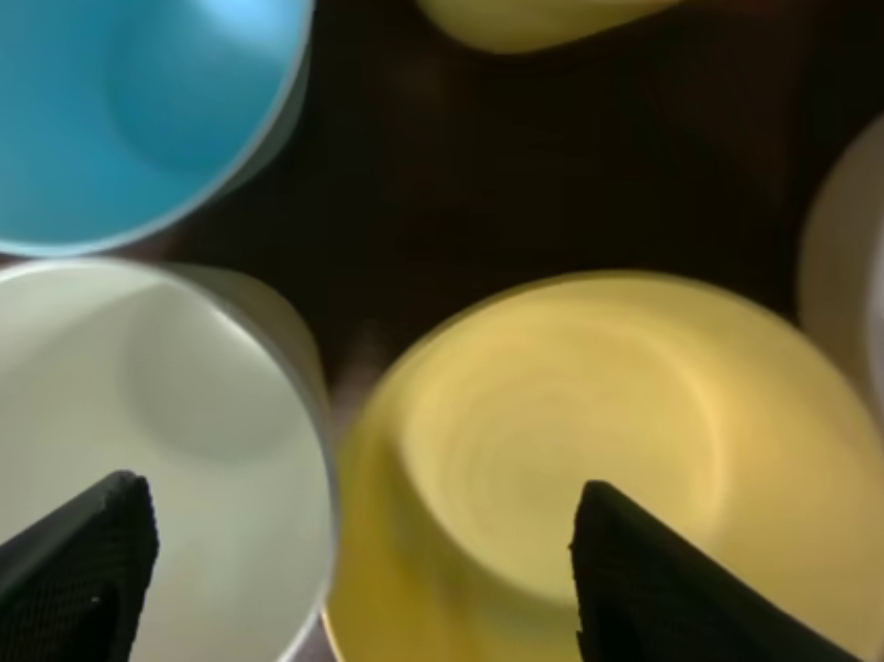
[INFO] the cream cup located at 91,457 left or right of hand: left
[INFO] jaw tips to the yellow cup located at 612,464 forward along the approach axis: 7 cm
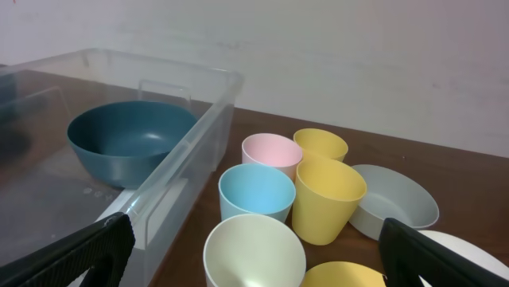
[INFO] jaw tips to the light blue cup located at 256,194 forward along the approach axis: 17 cm
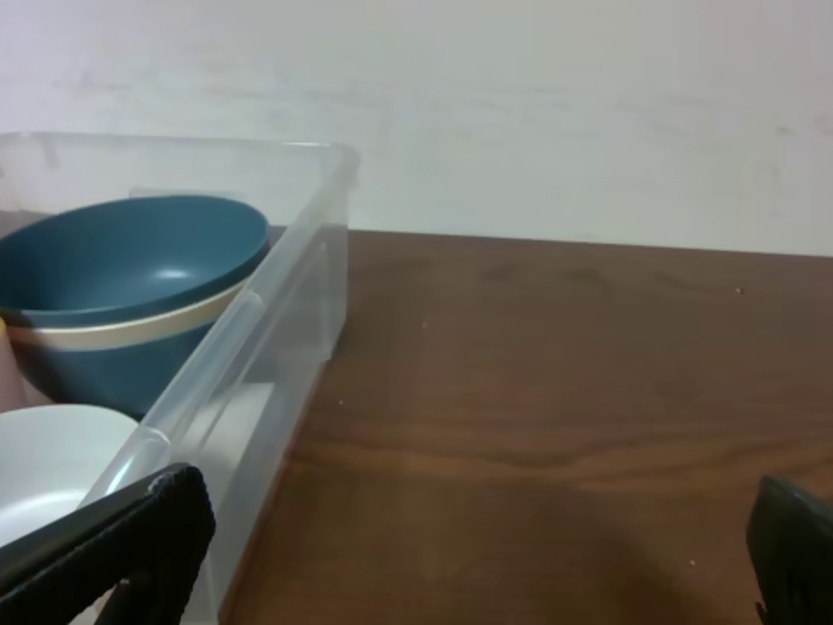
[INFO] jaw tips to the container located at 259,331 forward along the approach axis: 13 cm
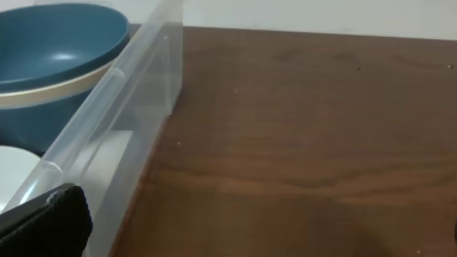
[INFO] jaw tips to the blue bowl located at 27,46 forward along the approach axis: 30 cm
